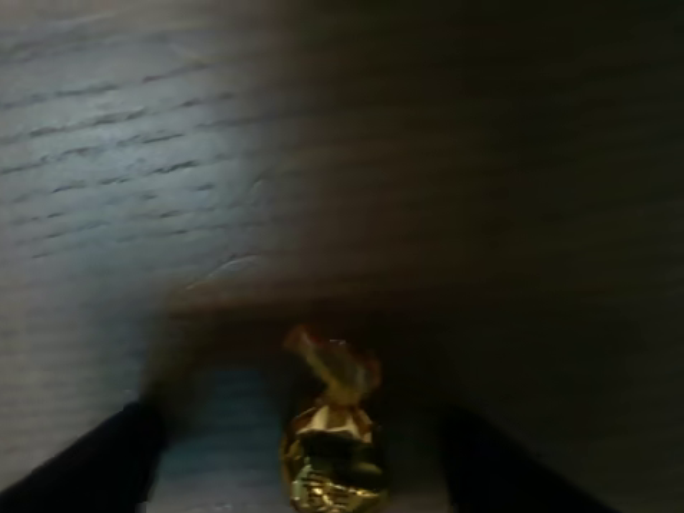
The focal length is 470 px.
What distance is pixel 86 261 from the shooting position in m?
0.085

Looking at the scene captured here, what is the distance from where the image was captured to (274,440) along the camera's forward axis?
0.329ft

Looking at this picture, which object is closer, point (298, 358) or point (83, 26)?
point (83, 26)

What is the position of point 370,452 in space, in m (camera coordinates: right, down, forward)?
(0.005, 0.037, 0.088)

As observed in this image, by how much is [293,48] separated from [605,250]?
7.1 centimetres

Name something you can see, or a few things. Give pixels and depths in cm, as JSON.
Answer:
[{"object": "gold-wrapped candy", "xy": [333, 436], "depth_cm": 8.7}]

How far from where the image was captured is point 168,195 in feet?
0.275

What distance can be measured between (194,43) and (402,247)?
5.1 centimetres

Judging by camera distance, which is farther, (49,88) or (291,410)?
(291,410)

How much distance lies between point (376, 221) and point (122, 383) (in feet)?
0.201

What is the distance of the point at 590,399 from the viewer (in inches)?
4.12

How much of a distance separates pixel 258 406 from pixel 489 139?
6.9cm

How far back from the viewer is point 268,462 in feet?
0.333

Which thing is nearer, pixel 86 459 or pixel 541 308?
pixel 86 459

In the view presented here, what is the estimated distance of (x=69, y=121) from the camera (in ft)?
0.257

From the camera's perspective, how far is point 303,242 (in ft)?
0.291

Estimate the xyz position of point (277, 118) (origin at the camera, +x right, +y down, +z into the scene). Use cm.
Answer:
(-1.1, -2.4, 8.1)

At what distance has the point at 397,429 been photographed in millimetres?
102
